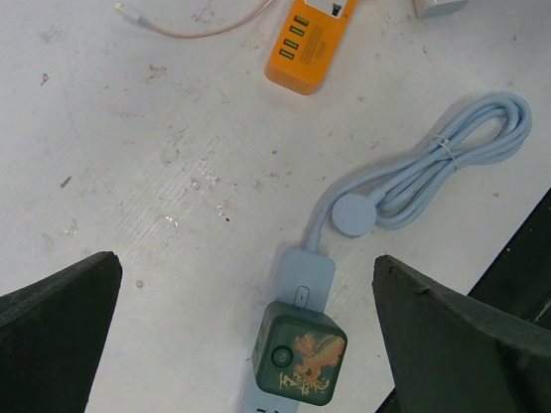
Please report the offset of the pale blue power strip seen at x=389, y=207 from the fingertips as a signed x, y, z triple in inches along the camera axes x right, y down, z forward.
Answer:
(4.6, -0.8, 8.6)
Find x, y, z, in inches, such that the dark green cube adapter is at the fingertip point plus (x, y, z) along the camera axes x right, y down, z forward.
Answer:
(1.3, 2.9, 5.9)
